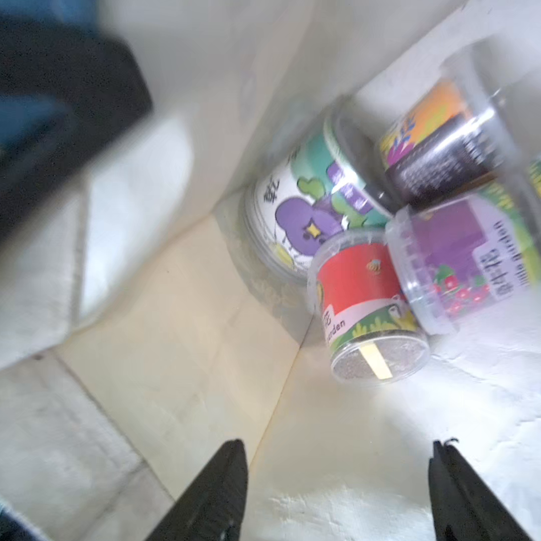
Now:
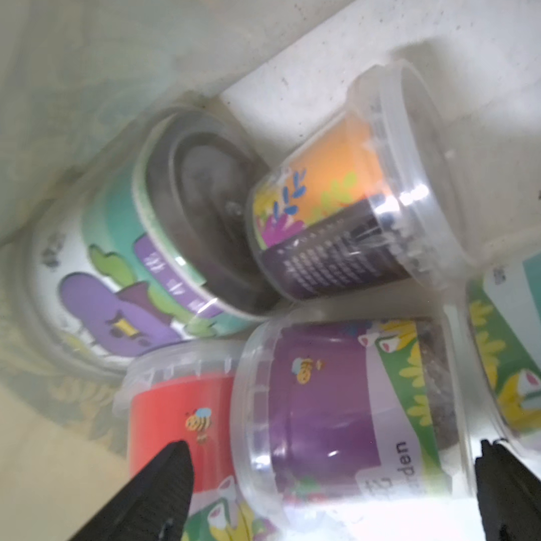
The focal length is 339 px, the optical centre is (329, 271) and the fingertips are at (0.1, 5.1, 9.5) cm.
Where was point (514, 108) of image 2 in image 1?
out of view
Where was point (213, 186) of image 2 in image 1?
[355, 148]
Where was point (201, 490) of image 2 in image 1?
[382, 298]
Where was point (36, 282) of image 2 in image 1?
[259, 213]
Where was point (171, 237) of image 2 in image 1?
[348, 160]
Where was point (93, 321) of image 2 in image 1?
[294, 230]
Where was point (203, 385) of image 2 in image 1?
[372, 247]
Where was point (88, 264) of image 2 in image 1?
[296, 190]
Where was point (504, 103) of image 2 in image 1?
[540, 70]
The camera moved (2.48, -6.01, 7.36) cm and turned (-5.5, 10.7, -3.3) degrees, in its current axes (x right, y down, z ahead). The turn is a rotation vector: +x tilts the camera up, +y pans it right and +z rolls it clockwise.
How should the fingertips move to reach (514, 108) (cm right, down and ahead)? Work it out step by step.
Match in image 1: out of view, so can't triangulate
Depth ≈ 11.5 cm
Right of the camera ≈ 6.3 cm
Down from the camera ≈ -5.2 cm
From the fingertips = (right, down, depth) − fingertips = (6.3, -5.2, 11.5) − (0.1, 5.1, 9.5) = (6.2, -10.3, 2.0) cm
Between the fingers? no
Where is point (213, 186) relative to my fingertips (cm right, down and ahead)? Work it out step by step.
Match in image 1: (355, 148)
Lens distortion: small
Corrected for the turn = (355, 148) rotated by (5.5, -10.7, 3.3) degrees = (300, 109)
Shift in x = 300 − 213 = 87 px
Pixels from centre = 300 − 329 = -29 px
Depth = (focal length × move right − pixels from centre × move ahead) / shift = (339 × 2.48 − (-29) × 7.36) / 87 = (840.72 − (-213.44)) / 87 = 1054.16 / 87 = 12.1 cm
Right of the camera ≈ -4.2 cm
Down from the camera ≈ -2.8 cm
From the fingertips = (right, down, depth) − fingertips = (-4.2, -2.8, 12.1) − (0.1, 5.1, 9.5) = (-4.3, -7.9, 2.6) cm
Between the fingers? no
